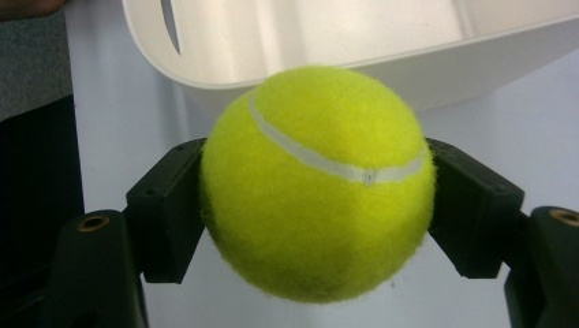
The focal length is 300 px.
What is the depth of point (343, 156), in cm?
6.7
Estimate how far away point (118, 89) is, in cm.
26.4
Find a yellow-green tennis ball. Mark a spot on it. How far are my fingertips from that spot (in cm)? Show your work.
Where the fingertips would meet: at (312, 181), depth ≈ 11.2 cm
Yellow-green tennis ball: at (318, 168), depth ≈ 6.7 cm
Ahead = object depth - fingertip depth = 6.7 - 11.2 = -4.5 cm
Right of the fingertips ≈ -0.2 cm
Down from the fingertips ≈ -0.5 cm
Straight-line distance = √(ahead² + right² + down²) = √((-4.5)² + (-0.2)² + (-0.5)²) = 4.5 cm
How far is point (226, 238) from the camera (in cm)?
7.7
